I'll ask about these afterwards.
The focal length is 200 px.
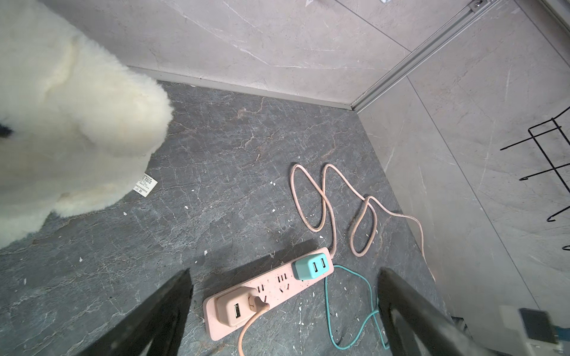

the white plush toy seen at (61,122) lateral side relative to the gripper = left
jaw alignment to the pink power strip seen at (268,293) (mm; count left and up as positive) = (23, -191)
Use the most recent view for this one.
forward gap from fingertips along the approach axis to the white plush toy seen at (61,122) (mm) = 53
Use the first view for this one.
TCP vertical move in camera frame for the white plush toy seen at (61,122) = up
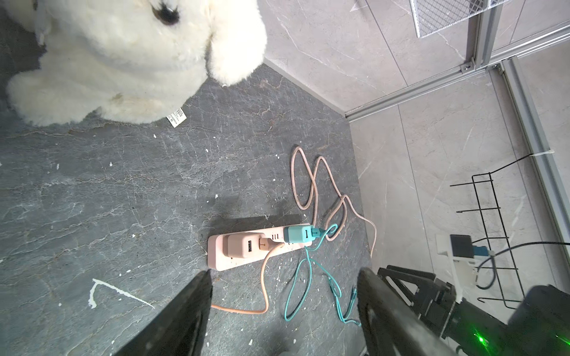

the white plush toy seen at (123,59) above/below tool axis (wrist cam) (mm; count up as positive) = 90
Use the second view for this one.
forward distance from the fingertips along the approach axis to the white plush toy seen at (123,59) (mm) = 68
